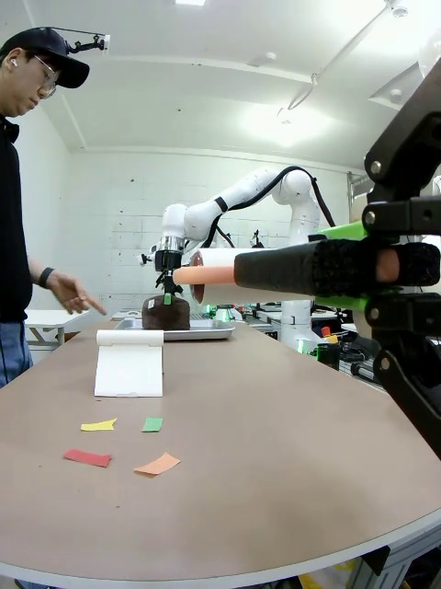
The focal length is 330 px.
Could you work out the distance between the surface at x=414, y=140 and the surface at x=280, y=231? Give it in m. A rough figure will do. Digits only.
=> 4.1
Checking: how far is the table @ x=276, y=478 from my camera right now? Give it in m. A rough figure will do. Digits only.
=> 0.3
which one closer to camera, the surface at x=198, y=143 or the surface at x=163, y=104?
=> surface at x=163, y=104
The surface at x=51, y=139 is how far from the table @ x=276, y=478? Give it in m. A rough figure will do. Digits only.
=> 3.8
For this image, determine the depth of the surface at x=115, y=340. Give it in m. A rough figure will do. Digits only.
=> 0.5
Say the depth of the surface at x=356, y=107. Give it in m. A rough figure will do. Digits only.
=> 2.6
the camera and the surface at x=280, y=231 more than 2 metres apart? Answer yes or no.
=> yes
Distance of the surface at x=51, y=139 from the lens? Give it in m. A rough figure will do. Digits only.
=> 3.0
